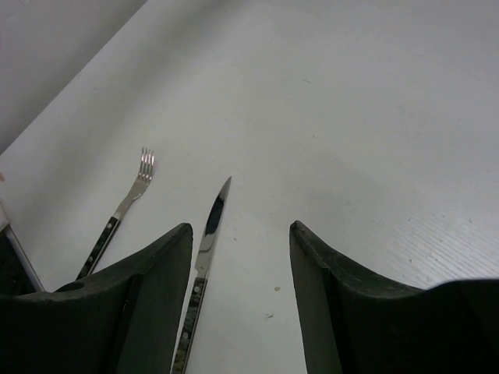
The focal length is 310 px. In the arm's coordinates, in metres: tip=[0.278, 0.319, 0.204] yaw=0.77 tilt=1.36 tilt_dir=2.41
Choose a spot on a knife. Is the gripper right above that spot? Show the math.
Knife: pixel (205, 255)
Where the gripper would land: (303, 287)
Gap right in the image ≈ -0.105 m
Gap up in the image ≈ 0.040 m
Image right, in the arm's axes = (cos(yaw), sin(yaw)) = (cos(0.77), sin(0.77)) = (0.718, 0.696)
Image up, in the arm's axes = (-sin(yaw), cos(yaw)) = (-0.696, 0.718)
Move = gap right × image right + gap up × image up = -0.105 × (0.718, 0.696) + 0.040 × (-0.696, 0.718) = (-0.103, -0.044) m
Target = tip + move = (0.278, 0.319) + (-0.103, -0.044) = (0.175, 0.275) m
Length of the move = √((-0.103)² + (-0.044)²) = 0.112 m
Lined up (within 0.02 m)? 0.112 ≥ 0.02, so no
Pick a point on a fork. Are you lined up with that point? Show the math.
Fork: pixel (144, 177)
Where the gripper would land: (303, 287)
Gap right in the image ≈ -0.198 m
Gap up in the image ≈ 0.153 m
Image right, in the arm's axes = (cos(yaw), sin(yaw)) = (cos(0.77), sin(0.77)) = (0.718, 0.696)
Image up, in the arm's axes = (-sin(yaw), cos(yaw)) = (-0.696, 0.718)
Move = gap right × image right + gap up × image up = -0.198 × (0.718, 0.696) + 0.153 × (-0.696, 0.718) = (-0.249, -0.028) m
Target = tip + move = (0.278, 0.319) + (-0.249, -0.028) = (0.029, 0.291) m
Length of the move = √((-0.249)² + (-0.028)²) = 0.251 m
Lined up (within 0.02 m)? 0.251 ≥ 0.02, so no
